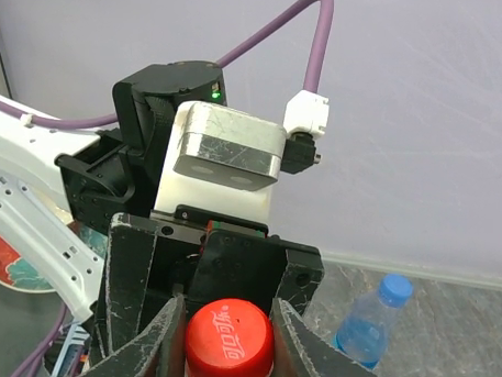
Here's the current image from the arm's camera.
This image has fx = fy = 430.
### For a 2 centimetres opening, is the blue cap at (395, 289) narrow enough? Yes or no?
No

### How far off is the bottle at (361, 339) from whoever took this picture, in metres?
0.505 metres

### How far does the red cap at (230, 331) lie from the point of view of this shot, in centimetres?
13.5 centimetres

